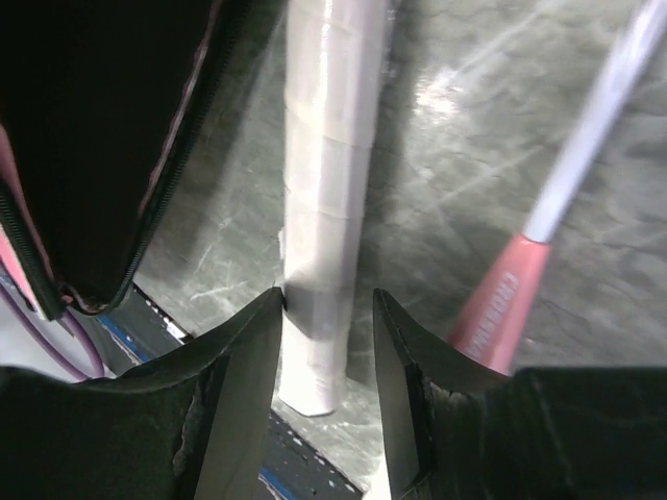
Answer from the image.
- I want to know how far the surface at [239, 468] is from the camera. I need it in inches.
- around 3.6 in
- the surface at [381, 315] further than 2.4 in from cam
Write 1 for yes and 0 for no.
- 1
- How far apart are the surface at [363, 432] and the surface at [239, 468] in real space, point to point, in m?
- around 0.124 m
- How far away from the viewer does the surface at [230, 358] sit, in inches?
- around 3.3 in
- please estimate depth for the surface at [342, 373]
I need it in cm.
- around 16.6 cm
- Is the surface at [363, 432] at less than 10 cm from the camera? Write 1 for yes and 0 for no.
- 0
